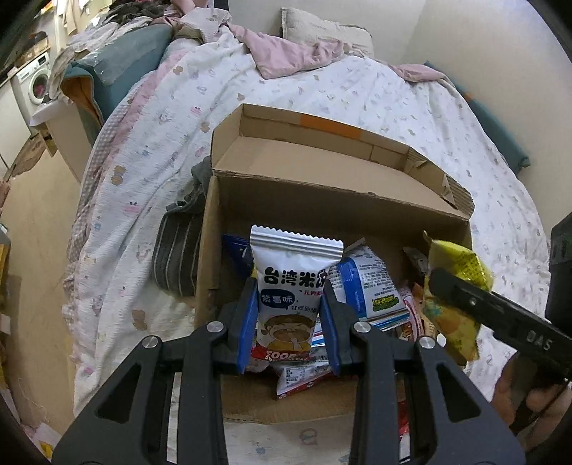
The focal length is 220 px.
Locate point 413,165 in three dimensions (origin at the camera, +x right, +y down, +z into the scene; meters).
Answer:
(0.212, -0.109, 0.315)

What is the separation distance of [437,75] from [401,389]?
128.6 centimetres

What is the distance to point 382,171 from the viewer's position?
27.6 centimetres

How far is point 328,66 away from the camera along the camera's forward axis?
59.6 cm

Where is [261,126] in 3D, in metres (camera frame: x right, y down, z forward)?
(-0.036, -0.148, 0.291)

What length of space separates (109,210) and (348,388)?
34.9 cm

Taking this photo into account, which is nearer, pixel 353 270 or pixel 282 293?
pixel 282 293

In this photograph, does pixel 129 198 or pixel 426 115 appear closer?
pixel 129 198

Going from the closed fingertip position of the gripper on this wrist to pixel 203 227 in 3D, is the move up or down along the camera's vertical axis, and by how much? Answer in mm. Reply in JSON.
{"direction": "up", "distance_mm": 36}

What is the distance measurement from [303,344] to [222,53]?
62.3 cm

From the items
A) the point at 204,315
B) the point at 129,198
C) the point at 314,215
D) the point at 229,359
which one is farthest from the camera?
the point at 129,198

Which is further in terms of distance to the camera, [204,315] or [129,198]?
[129,198]

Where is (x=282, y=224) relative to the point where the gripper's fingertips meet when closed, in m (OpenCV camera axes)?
(-0.005, -0.041, 0.115)

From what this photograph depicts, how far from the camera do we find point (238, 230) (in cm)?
24.4

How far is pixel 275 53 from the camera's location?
1.790 feet

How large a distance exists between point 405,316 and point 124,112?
46.8cm

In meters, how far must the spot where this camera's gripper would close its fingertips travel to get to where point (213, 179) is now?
0.09

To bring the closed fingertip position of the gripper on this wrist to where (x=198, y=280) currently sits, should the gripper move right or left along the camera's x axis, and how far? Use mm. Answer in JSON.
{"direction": "left", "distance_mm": 54}

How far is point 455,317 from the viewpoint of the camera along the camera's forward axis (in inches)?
4.28

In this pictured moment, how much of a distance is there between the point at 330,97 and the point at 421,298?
0.51 m

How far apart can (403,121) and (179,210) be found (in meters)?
0.61

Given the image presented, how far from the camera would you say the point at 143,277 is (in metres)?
0.22

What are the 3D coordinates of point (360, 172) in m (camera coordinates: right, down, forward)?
(0.081, -0.064, 0.229)

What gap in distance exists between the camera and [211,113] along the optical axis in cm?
36.8

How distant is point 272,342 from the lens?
0.12 metres

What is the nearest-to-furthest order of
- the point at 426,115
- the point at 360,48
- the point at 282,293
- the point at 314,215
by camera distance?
the point at 282,293, the point at 314,215, the point at 426,115, the point at 360,48

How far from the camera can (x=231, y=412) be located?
11.8 cm
